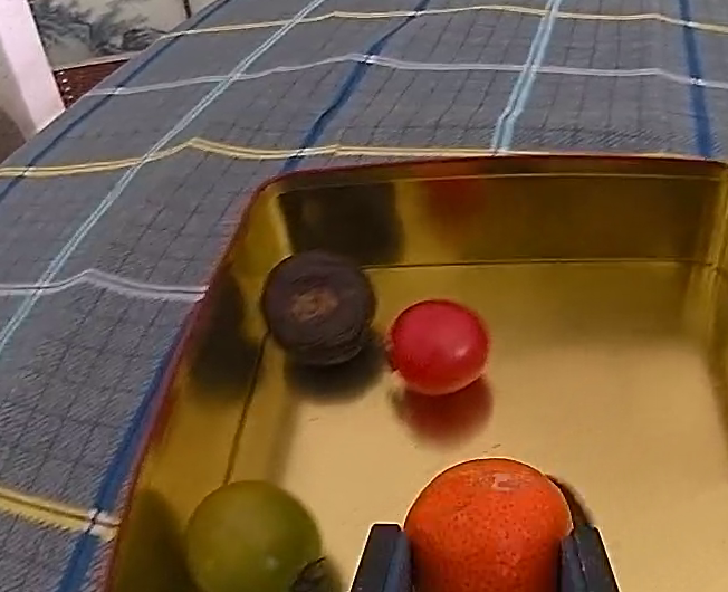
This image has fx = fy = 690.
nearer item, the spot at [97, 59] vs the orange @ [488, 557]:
the orange @ [488, 557]
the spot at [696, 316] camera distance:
23 cm
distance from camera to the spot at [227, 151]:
38 cm
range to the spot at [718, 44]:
41 cm
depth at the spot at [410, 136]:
35 cm
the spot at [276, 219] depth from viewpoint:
25 cm
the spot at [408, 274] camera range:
26 cm
